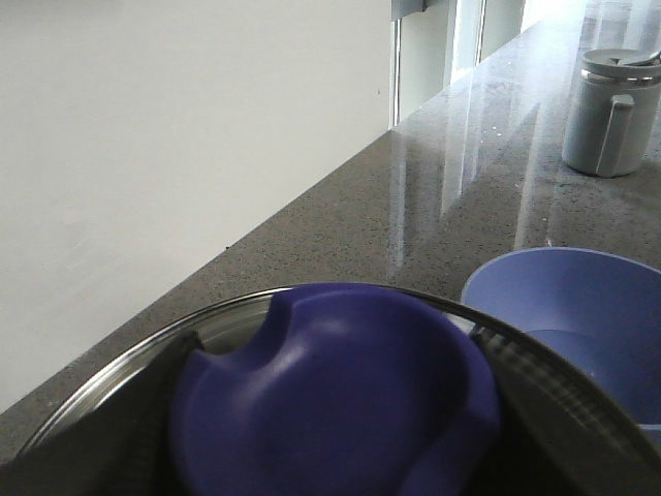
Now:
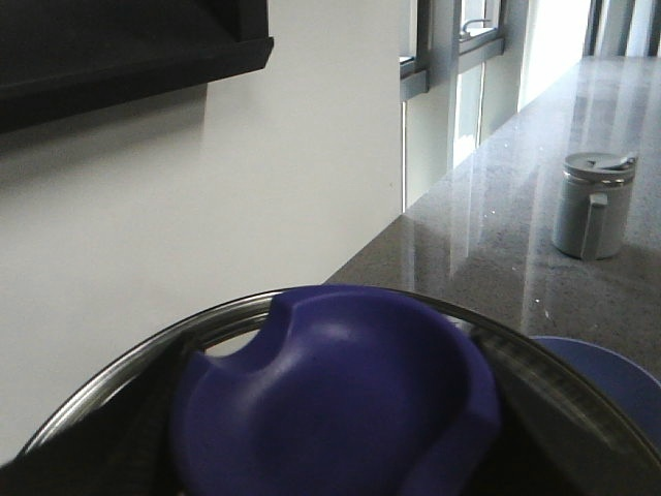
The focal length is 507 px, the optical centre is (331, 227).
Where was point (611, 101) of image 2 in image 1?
[623, 23]
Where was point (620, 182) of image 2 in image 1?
[648, 80]
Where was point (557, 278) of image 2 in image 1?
[567, 196]
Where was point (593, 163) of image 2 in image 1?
[617, 60]
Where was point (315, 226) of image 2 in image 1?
[285, 128]
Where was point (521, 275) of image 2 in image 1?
[524, 192]
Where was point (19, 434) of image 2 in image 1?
out of view
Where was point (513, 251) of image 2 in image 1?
[516, 167]
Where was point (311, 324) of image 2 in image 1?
moved
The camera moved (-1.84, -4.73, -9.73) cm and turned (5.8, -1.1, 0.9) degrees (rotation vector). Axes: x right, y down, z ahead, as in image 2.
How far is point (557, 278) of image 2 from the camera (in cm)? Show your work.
Same point in image 1: (567, 196)
Lens distortion: small
Corrected for the turn = (567, 196) rotated by (-5.8, 1.1, -0.9) degrees = (578, 244)
Shift in y = 244 - 278 = -34 px
Pixels from centre = 244 - 227 = 17 px
Depth = (focal length · move down - pixels from centre · move ahead) / shift = (507 · (-4.73) - 17 · (-9.73)) / (-34) = (-2398.11 - (-165.41)) / (-34) = -2232.7 / (-34) = 65.7 cm
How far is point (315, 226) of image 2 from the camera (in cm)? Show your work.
Same point in image 1: (285, 128)
Lens distortion: small
Corrected for the turn = (285, 128) rotated by (-5.8, 1.1, -0.9) degrees = (294, 181)
Shift in y = 181 - 226 = -45 px
Pixels from centre = 181 - 227 = -46 px
Depth = (focal length · move down - pixels from centre · move ahead) / shift = (507 · (-4.73) - (-46) · (-9.73)) / (-45) = (-2398.11 - 447.58) / (-45) = -2845.69 / (-45) = 63.2 cm
